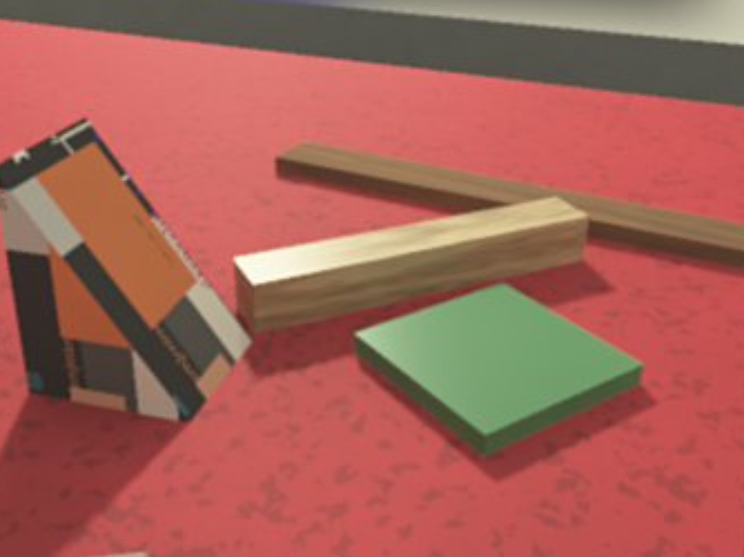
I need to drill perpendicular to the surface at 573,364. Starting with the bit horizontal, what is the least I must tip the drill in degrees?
90°.
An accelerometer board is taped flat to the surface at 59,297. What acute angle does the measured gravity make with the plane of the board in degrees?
0°.
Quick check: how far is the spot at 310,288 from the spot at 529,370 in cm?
8.3 cm.
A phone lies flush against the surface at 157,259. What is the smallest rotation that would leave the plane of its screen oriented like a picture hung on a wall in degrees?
36°.
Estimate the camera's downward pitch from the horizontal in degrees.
27°.
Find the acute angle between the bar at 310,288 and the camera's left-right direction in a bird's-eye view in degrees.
26°.
